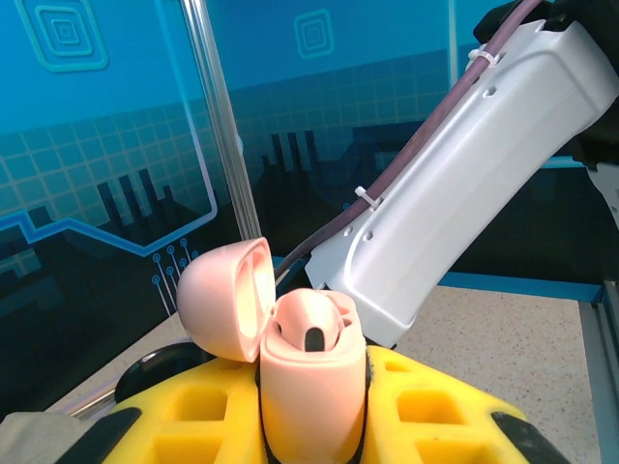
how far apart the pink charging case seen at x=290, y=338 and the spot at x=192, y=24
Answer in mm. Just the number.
866

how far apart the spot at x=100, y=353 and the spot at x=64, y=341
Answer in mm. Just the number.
67

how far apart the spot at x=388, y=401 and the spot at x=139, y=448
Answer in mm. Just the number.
39

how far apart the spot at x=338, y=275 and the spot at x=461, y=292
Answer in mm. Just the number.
547

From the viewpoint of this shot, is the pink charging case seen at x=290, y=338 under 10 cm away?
yes

